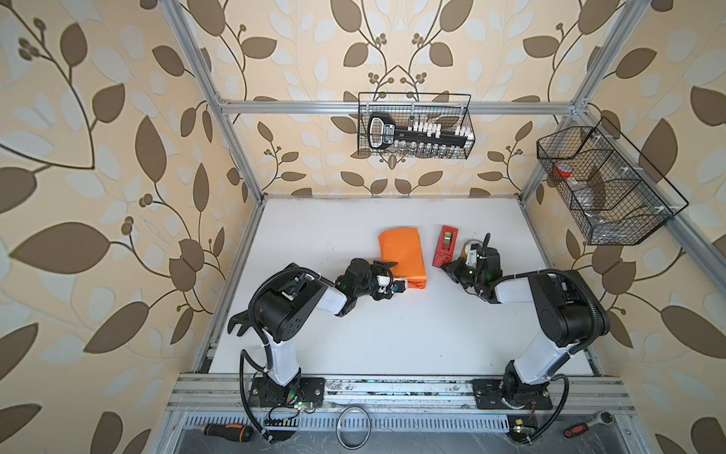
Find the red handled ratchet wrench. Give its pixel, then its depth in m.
(606, 417), 0.708 m
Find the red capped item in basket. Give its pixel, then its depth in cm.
(561, 171), 81.6 cm
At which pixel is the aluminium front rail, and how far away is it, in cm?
(188, 394), 76.8 cm
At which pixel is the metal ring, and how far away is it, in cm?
(347, 408), 69.0 cm
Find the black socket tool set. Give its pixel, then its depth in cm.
(383, 132), 85.4 cm
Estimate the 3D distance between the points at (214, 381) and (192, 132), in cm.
73.1
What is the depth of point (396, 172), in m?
1.171
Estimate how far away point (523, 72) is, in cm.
86.0
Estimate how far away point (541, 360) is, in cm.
55.7
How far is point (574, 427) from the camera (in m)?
0.700
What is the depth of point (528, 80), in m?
0.876
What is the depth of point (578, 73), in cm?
86.0
